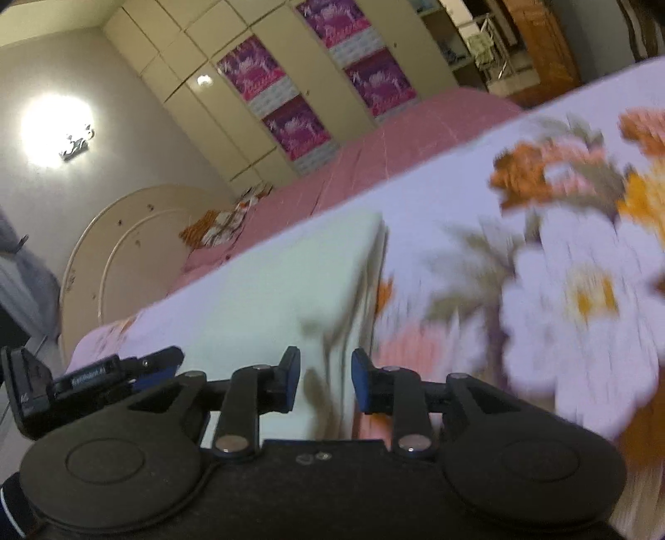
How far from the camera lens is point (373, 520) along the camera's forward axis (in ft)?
0.130

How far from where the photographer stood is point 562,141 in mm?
208

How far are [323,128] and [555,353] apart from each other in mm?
2498

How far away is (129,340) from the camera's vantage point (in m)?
0.540

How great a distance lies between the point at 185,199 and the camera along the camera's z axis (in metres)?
2.025

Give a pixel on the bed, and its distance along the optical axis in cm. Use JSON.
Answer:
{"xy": [457, 200], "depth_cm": 25.4}

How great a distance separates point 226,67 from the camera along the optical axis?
75.67 inches

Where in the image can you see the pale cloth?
(266, 299)

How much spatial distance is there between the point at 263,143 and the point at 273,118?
0.241 metres

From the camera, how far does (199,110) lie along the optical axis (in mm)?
2164

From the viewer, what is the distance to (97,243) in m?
1.312

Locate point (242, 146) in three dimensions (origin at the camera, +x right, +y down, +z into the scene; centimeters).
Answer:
(-72.4, -117.8, 238.4)

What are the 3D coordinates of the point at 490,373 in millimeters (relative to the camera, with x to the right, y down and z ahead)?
(82, 44, 136)

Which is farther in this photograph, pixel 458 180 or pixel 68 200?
pixel 68 200

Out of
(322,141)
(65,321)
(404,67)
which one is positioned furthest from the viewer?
(322,141)

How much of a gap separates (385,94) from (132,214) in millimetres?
1992

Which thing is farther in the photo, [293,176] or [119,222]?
[293,176]

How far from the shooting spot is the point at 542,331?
0.423ft

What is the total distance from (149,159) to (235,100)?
84.6 centimetres
